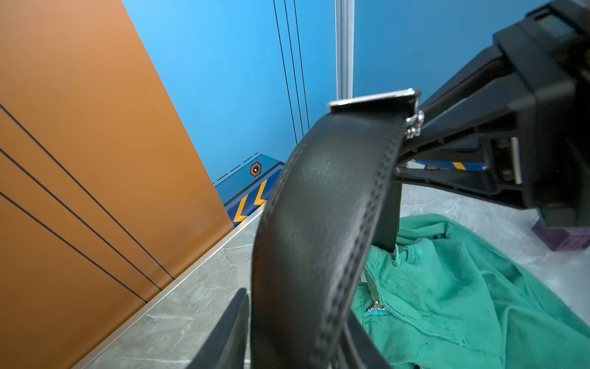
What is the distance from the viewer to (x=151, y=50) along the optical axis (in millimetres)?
371

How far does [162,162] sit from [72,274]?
254mm

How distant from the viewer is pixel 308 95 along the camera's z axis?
0.704 m

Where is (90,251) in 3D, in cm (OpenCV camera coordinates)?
(-38.6, 12.9, 40.2)

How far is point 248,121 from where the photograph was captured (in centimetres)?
56.9

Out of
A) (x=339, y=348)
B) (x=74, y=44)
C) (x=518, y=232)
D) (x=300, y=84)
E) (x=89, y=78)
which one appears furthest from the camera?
(x=300, y=84)

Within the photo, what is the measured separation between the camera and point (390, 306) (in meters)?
0.314

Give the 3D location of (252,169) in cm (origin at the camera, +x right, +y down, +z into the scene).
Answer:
(-11.3, -3.2, 63.2)

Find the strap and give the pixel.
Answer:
(319, 208)

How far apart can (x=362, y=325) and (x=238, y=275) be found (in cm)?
49.6

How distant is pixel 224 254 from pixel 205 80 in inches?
16.12

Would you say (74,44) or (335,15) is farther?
(335,15)

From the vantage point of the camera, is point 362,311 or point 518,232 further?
point 518,232

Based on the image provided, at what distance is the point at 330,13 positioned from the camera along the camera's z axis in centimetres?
65.5

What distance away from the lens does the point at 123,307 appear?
485mm

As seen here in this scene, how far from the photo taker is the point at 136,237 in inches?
17.89

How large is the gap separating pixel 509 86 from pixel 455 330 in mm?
339

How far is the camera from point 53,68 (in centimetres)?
29.6
